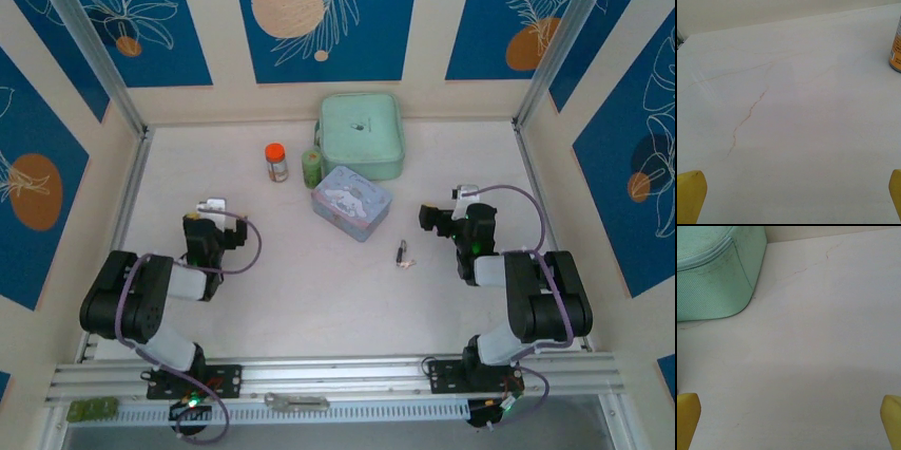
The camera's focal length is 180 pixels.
Operator: What's the camera depth reading for the spot at pixel 890,24 (mm)? Just the number.
Robot: 300
Operator: Work out how far the spot at pixel 883,181 is from the camera's viewpoint. (Unit: mm) Just the number.
Robot: 143
Operator: Please tell me the depth of the spot at pixel 682,33 as seen from the camera. (Unit: mm) Just the number.
Robot: 448
Operator: How far into the scene is the spot at pixel 739,51, counting from the camera (mm)? Just the number.
Robot: 328
